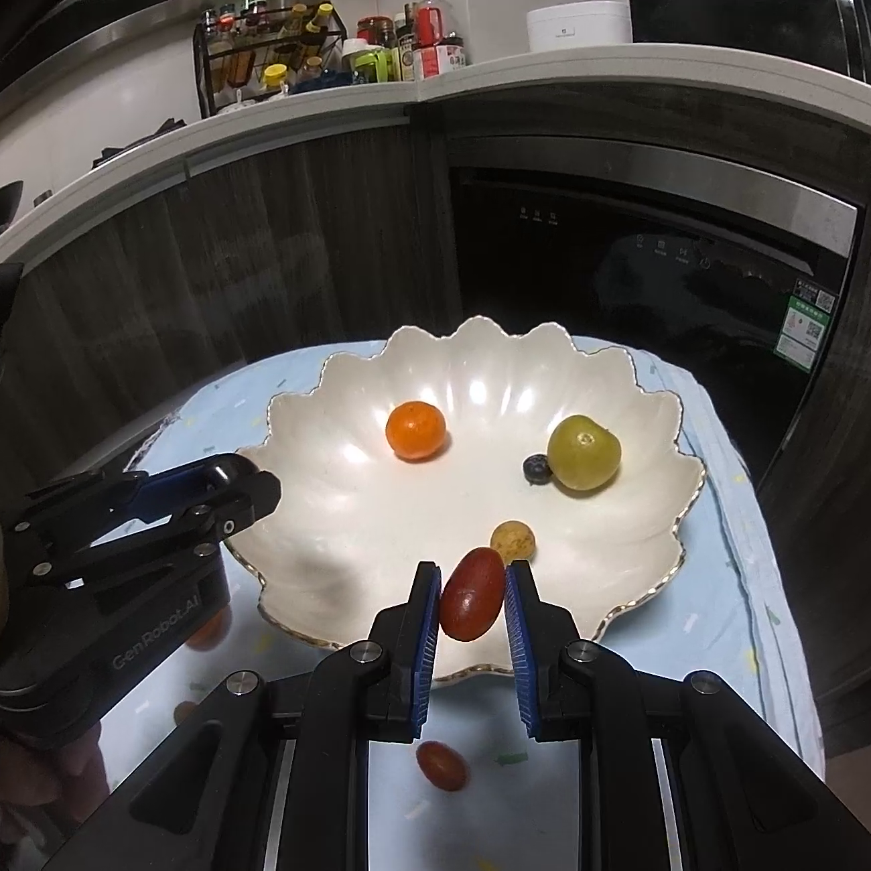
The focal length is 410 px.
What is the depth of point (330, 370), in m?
0.312
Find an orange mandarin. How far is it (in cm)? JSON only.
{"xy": [415, 431], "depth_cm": 29.2}
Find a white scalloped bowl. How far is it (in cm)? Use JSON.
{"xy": [331, 416], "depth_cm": 31.2}
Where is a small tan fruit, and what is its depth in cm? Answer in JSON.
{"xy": [514, 539], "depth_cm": 22.5}
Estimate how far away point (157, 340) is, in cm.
46.4
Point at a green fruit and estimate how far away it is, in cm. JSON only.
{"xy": [583, 452], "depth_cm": 24.6}
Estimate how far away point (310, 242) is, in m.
0.537
